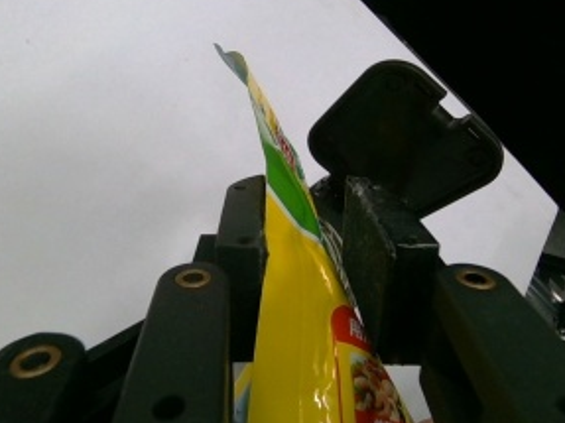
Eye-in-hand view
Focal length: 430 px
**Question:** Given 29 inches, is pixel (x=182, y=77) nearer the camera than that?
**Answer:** yes

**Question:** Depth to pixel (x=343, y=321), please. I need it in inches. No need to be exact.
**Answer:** about 4 inches

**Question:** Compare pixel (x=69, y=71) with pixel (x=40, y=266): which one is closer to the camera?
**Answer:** pixel (x=40, y=266)

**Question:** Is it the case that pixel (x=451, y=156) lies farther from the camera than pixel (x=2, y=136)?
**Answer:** no

